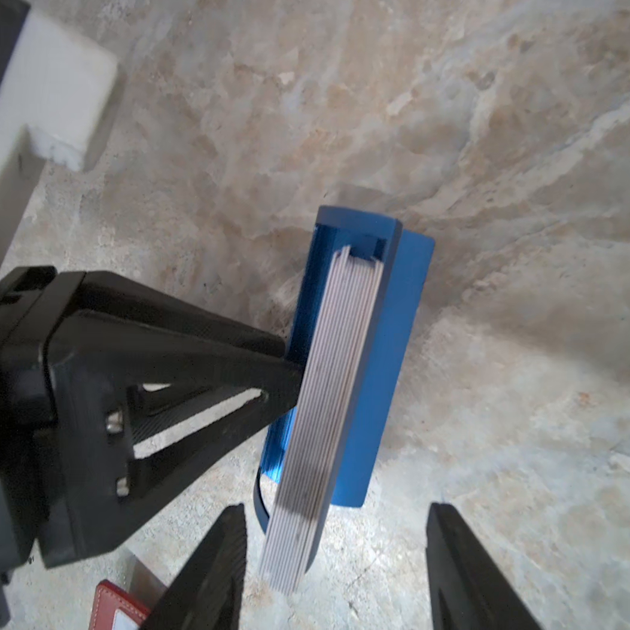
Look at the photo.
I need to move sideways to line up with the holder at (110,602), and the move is 121 millimeters to the left.
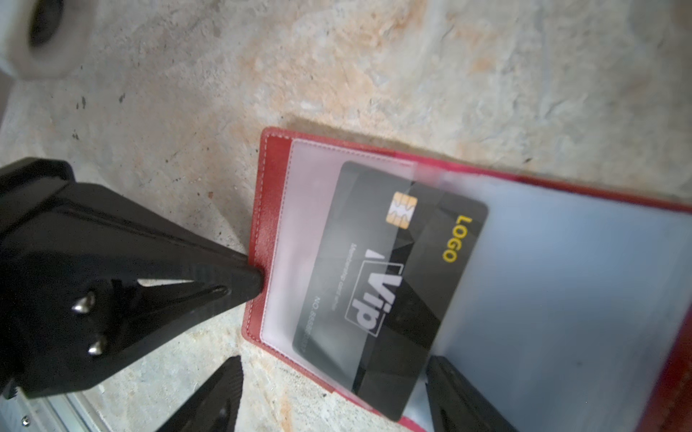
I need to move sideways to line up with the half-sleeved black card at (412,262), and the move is 30 millimeters to the right.
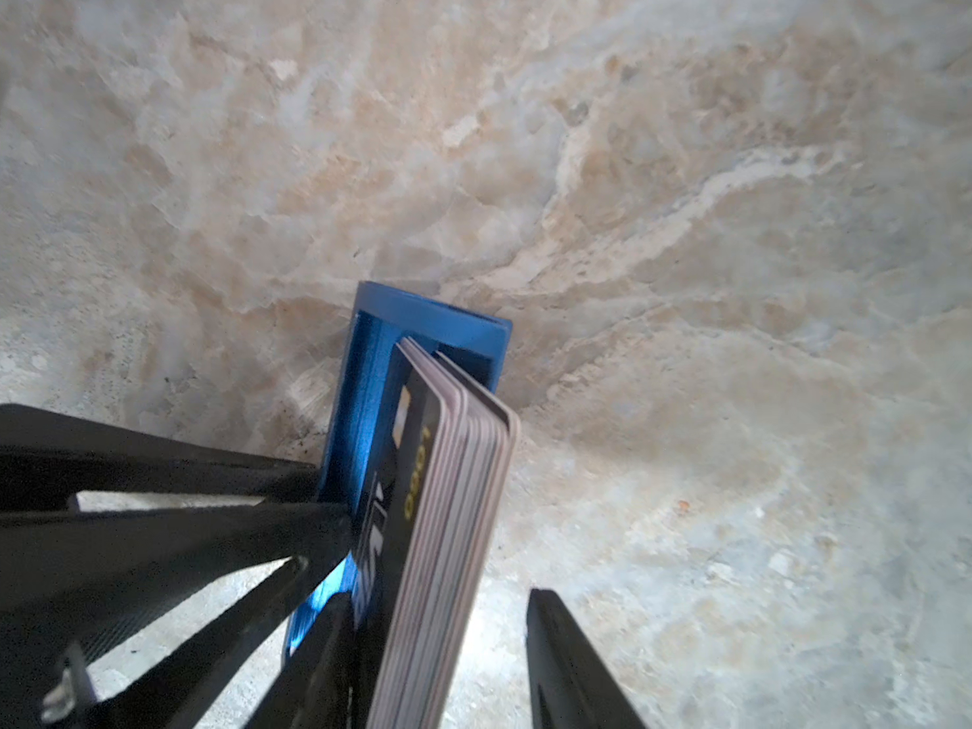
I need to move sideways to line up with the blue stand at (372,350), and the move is 17 millimeters to the left.
